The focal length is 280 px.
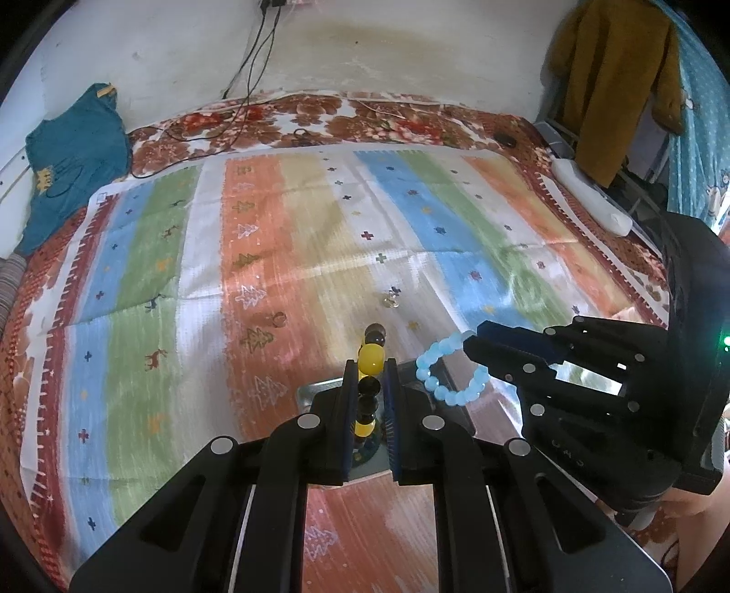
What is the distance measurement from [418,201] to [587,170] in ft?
2.624

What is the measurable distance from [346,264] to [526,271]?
329mm

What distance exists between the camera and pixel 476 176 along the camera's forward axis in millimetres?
676

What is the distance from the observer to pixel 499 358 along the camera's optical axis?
0.468 feet

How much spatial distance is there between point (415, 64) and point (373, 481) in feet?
3.780

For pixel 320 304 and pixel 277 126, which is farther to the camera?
pixel 277 126

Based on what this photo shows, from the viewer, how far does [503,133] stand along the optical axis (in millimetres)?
865

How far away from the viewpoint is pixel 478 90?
0.850 m

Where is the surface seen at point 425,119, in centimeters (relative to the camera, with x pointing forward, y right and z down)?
(79.0, 18.9, -61.2)

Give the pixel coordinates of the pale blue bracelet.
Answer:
[445,372]

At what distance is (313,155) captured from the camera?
1.957 ft

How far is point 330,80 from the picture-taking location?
72.9 cm

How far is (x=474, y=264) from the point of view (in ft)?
1.438

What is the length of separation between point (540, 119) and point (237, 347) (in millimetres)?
1530

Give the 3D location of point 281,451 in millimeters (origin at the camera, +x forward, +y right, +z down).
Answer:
(62, -23, 39)

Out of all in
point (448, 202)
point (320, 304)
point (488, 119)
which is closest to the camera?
point (320, 304)

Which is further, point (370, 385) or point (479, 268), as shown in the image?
point (479, 268)

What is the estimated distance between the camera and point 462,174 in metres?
0.662
